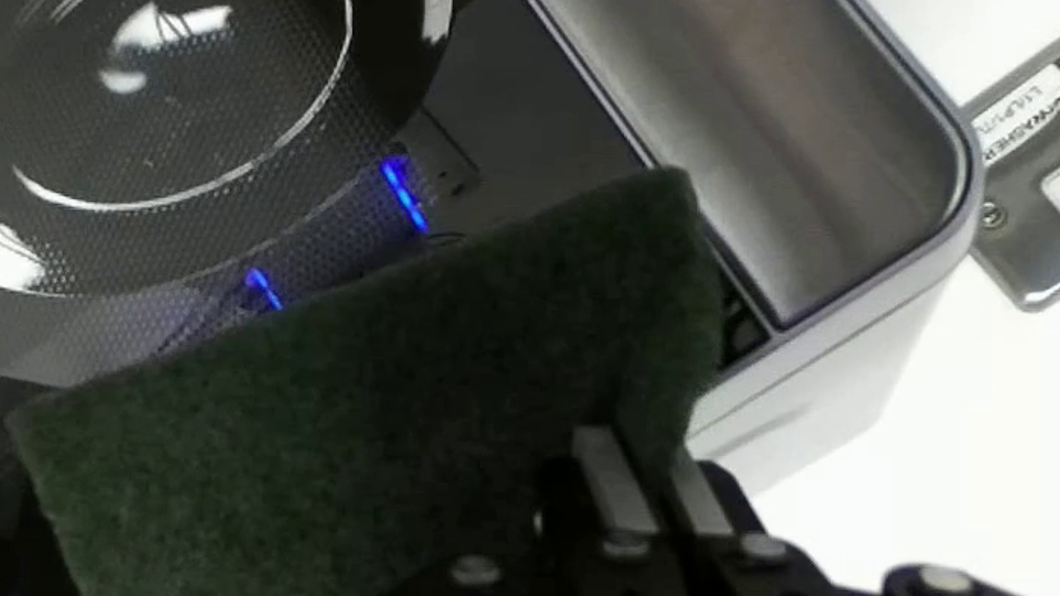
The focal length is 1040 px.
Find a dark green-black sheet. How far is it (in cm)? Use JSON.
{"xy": [362, 456], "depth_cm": 17.3}
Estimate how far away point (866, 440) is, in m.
0.420
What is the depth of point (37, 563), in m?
0.220
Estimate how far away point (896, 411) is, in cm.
41.7
